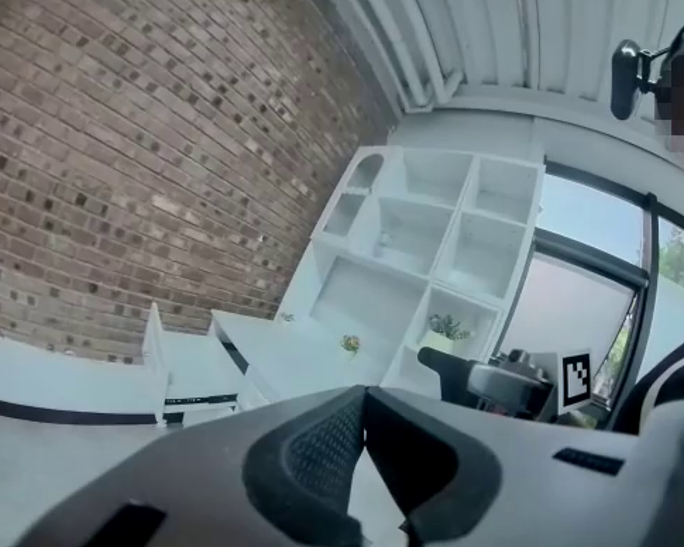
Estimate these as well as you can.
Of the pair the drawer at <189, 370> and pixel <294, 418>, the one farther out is the drawer at <189, 370>.
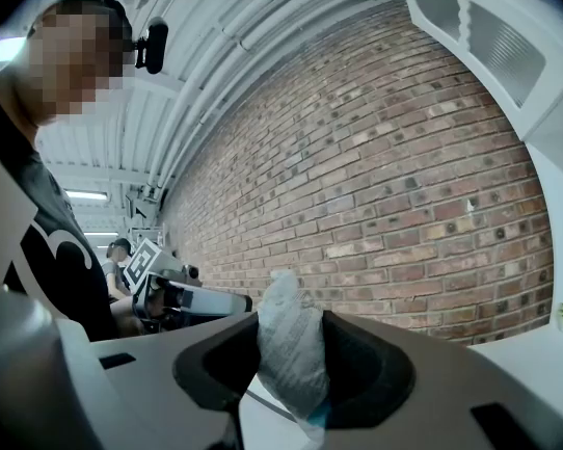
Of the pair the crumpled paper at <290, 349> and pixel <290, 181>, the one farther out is pixel <290, 181>.
